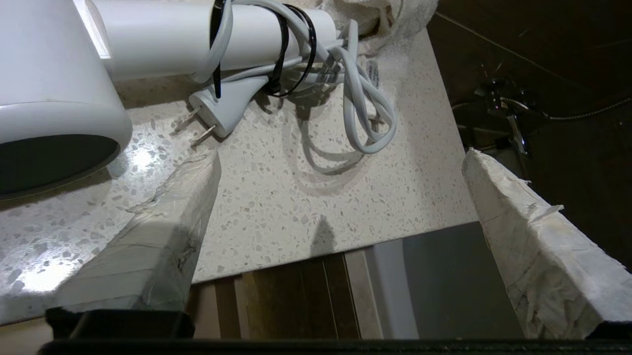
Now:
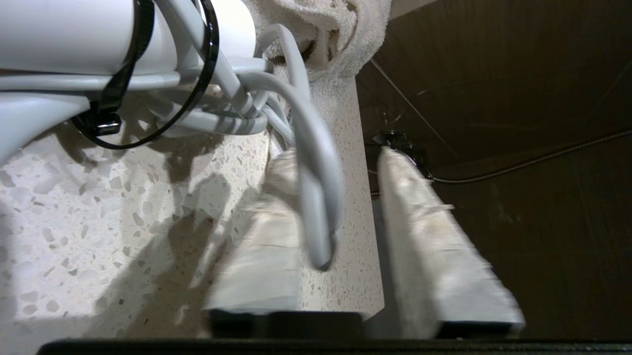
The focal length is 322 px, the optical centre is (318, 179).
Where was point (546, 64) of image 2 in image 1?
out of view
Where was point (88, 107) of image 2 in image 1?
[268, 80]
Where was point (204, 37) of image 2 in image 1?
[309, 35]
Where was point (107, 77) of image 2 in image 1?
[274, 64]
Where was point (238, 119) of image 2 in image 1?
[329, 74]
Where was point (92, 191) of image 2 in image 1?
[272, 122]
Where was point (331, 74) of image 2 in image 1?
[395, 37]
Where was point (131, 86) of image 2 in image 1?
[283, 66]
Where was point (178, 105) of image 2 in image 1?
[302, 72]
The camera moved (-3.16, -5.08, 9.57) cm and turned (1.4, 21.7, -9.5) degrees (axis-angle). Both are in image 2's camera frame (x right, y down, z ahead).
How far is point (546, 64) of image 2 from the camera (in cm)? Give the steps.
In image 1: out of view, so can't triangulate
Depth ~ 45.5 cm
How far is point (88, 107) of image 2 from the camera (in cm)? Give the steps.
In image 1: (268, 80)
Lens distortion: small
With the camera's turn undone = (268, 80) rotated by (-1.4, -21.7, 9.5) degrees = (150, 57)
Disparity in x = 150 - 88 = 62 px
Pixels from centre = 150 - 318 = -168 px
Depth = (focal length * move right - pixels from centre * move ahead) / disparity = (322 * (-3.16) - (-168) * 9.57) / 62 = (-1017.52 - (-1607.76)) / 62 = 590.24 / 62 = 9.5 cm
